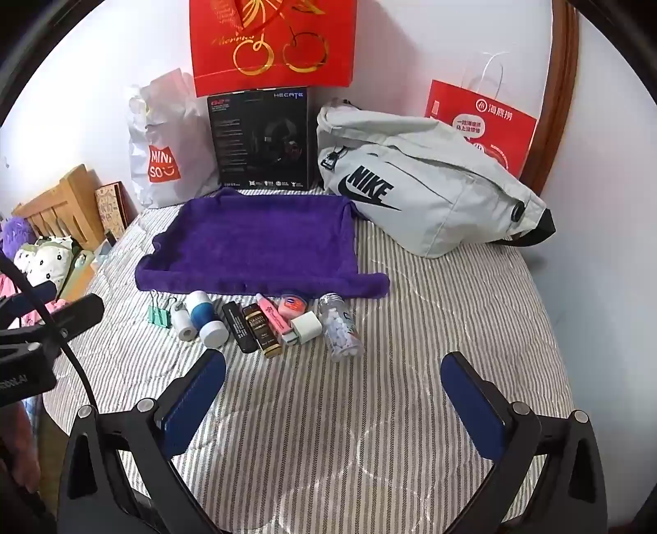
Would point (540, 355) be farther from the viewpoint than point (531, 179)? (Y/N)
N
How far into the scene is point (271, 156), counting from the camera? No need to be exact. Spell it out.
four hundred seventy millimetres
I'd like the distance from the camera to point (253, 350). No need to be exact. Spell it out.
two hundred eighty-five millimetres
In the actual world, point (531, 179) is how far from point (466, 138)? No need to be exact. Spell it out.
two hundred eighty-two millimetres
